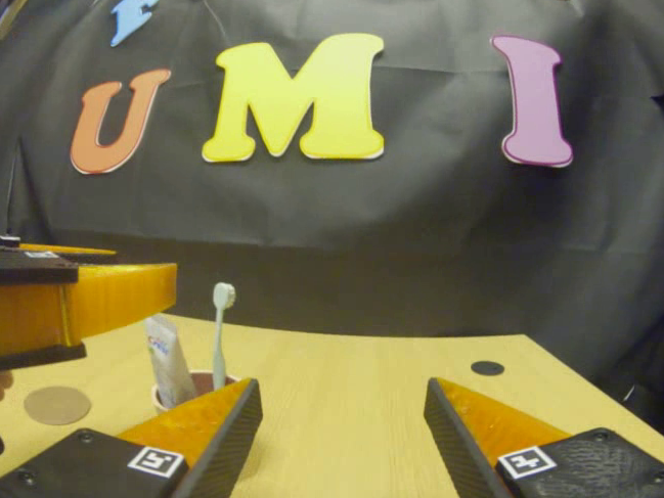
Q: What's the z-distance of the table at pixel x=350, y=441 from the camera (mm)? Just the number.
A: 276
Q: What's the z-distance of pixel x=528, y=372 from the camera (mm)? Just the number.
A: 387
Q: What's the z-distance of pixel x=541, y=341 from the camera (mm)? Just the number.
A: 522
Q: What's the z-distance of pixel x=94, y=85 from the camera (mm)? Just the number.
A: 598
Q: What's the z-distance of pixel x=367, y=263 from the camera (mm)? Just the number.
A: 546
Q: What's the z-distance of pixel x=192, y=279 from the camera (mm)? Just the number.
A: 588
